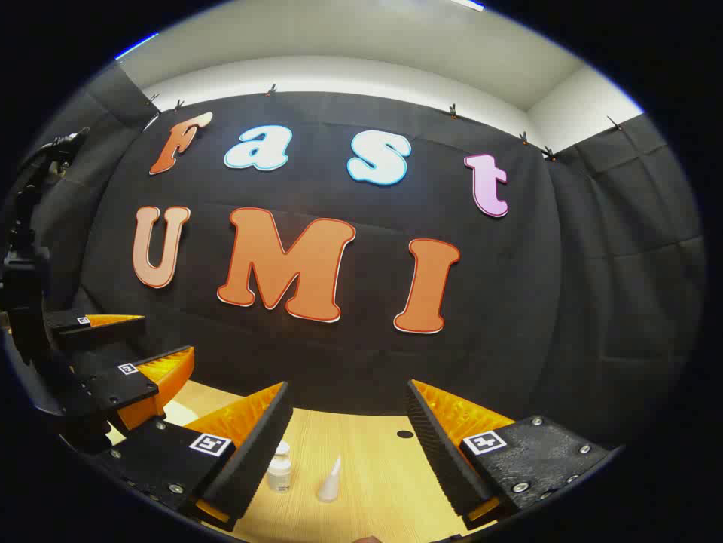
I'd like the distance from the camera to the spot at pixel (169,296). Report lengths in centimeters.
I'd say 56 centimeters.

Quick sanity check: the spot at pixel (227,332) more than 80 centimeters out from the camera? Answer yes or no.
no

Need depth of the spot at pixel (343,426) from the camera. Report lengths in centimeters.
It's roughly 58 centimeters from the lens.

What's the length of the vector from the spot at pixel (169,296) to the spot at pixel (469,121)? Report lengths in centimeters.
That's roughly 131 centimeters.

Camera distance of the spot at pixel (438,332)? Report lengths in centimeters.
It's 65 centimeters away.

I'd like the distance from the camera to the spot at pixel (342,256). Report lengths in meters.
0.62 meters.

